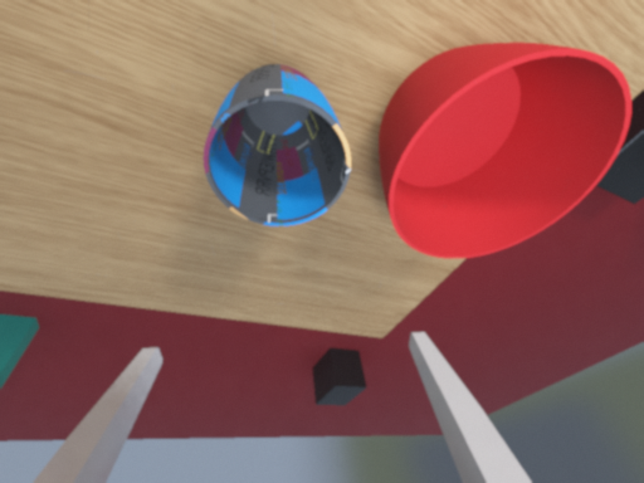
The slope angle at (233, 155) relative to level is 85 degrees.
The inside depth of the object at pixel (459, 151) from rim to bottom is 10.5 cm.
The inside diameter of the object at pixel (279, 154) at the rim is 9.0 cm.
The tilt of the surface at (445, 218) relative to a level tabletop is 80 degrees.
